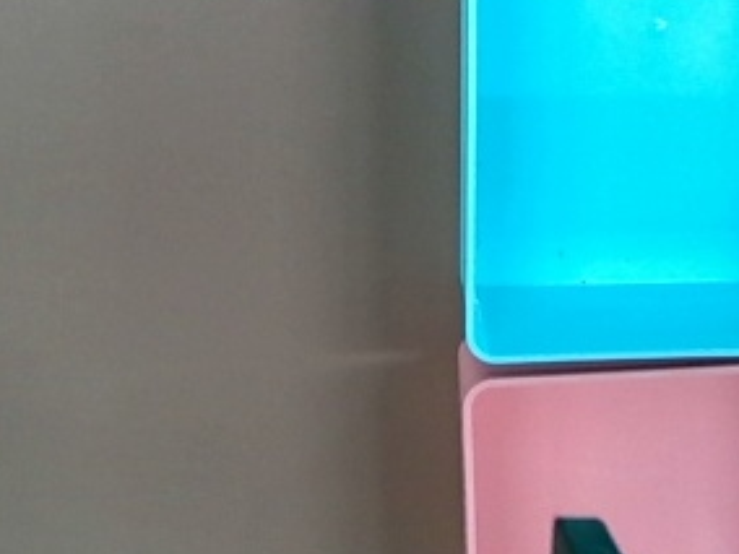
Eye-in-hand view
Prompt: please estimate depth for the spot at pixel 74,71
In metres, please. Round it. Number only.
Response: 0.56

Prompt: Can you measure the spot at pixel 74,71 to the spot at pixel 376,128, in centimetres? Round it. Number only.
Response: 18

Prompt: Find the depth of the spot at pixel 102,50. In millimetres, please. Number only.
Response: 559

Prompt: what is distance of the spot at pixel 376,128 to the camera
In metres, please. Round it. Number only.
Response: 0.58

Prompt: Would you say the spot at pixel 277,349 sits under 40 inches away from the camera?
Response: Yes.

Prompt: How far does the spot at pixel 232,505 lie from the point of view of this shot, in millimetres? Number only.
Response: 631

